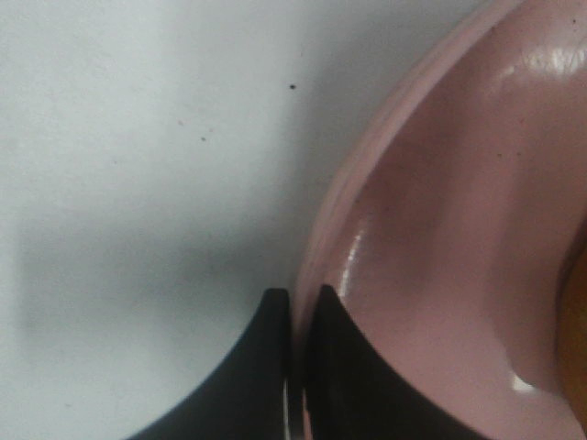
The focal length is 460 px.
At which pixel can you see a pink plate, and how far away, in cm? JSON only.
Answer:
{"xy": [439, 228], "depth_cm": 11.9}

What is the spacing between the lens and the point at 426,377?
0.426ft

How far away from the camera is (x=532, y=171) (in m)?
0.118

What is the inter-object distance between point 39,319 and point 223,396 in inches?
2.88

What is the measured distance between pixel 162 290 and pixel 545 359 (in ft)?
0.359

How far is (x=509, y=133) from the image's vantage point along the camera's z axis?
115 mm

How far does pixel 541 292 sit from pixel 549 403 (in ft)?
0.124

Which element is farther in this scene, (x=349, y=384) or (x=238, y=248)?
(x=238, y=248)

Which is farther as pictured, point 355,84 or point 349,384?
point 355,84

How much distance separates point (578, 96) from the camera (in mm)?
115

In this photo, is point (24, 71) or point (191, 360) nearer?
point (24, 71)

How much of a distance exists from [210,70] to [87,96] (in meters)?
0.029

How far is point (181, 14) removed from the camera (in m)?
0.107

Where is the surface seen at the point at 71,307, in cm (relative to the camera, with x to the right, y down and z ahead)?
(-5.8, 2.7, 12.0)

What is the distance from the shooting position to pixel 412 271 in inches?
4.76

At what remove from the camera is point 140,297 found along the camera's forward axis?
0.123 m

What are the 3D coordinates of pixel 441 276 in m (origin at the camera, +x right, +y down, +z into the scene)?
(0.039, 0.020, 0.123)

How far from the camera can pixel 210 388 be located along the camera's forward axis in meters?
0.073
